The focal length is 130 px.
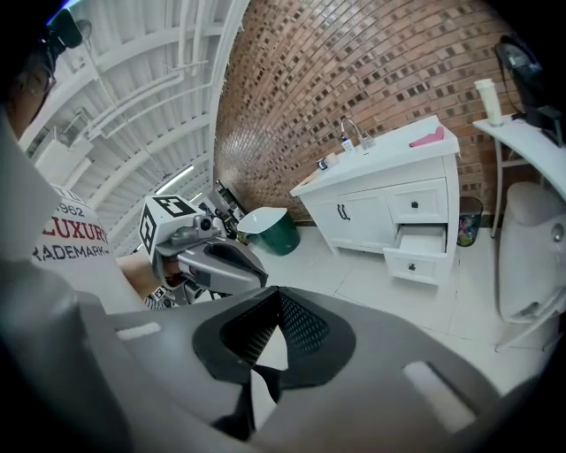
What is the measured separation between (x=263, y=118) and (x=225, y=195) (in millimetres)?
3279

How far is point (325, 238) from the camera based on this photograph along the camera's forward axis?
1246 millimetres

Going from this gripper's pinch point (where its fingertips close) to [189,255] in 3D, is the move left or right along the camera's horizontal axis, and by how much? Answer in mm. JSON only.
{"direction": "left", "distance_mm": 108}

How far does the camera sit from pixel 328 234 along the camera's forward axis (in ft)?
3.827

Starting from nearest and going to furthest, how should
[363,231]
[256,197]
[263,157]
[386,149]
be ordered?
[386,149], [363,231], [263,157], [256,197]

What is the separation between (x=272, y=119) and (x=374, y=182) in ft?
4.261

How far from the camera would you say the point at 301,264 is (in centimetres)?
153.5

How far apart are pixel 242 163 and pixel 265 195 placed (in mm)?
793

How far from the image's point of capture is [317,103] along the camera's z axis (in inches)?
33.18

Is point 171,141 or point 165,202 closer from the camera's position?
point 165,202

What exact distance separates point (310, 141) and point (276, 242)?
4.207 feet

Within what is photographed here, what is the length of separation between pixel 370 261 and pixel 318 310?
120.0 cm

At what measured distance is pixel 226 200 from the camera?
4.143 m

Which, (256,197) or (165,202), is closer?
(165,202)

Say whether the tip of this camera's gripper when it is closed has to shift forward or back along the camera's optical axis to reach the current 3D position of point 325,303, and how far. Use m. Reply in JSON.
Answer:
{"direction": "back", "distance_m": 0.035}

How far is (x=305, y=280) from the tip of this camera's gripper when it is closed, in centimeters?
131.3

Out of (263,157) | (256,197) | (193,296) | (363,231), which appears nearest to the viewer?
(193,296)

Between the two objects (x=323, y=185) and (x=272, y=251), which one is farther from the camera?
(x=272, y=251)

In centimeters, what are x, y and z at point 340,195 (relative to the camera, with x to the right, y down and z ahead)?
(36.2, -17.2, 79.0)

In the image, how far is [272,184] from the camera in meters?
2.232

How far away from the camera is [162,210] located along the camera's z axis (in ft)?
0.489

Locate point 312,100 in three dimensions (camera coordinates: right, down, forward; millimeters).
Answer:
(239, -1000, 845)

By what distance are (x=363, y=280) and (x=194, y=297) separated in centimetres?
110.4

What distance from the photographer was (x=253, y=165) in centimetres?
225.5

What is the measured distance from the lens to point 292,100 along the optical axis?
0.949 metres

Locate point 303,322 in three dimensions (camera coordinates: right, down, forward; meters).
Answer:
(0.012, 0.059, 0.068)

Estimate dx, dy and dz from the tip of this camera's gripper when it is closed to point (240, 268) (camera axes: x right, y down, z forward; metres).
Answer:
(-0.043, 0.000, 0.041)
